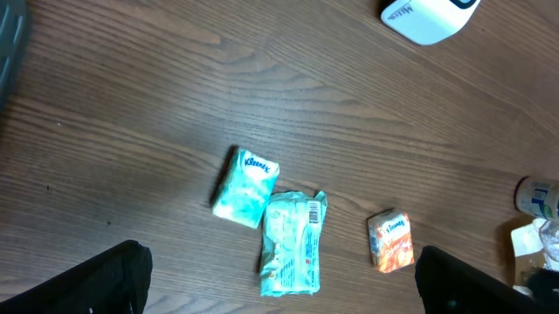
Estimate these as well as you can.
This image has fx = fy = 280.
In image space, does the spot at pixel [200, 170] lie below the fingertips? no
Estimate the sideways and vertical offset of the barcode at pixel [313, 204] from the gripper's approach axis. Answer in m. right: 0.038, down: 0.123
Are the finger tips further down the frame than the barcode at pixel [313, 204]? yes
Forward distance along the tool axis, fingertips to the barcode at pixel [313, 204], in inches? 7.9
